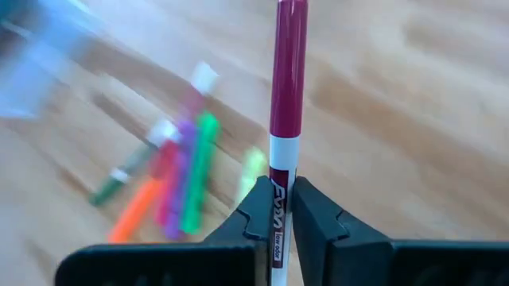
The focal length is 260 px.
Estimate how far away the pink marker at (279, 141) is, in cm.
9.0
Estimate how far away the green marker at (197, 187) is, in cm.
26.0
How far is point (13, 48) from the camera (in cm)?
38.3
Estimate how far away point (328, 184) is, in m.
0.241
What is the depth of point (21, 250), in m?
0.334
